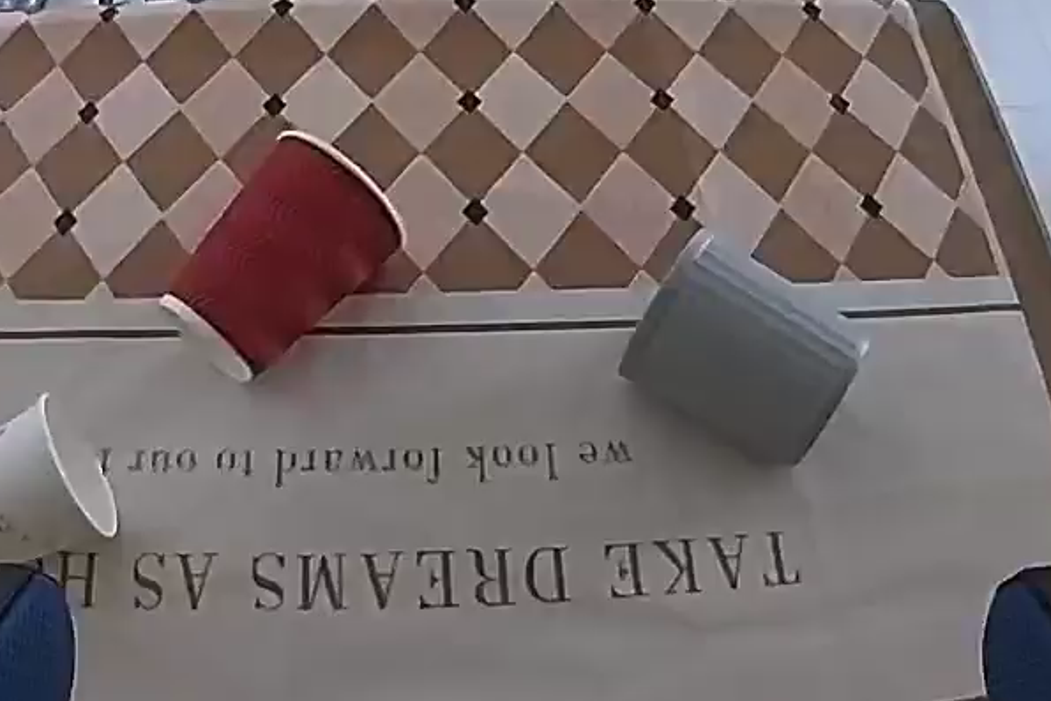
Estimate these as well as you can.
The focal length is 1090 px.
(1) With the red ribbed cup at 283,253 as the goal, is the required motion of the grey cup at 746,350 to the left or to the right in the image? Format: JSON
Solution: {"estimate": "left"}
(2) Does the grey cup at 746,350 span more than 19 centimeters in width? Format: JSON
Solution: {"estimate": false}
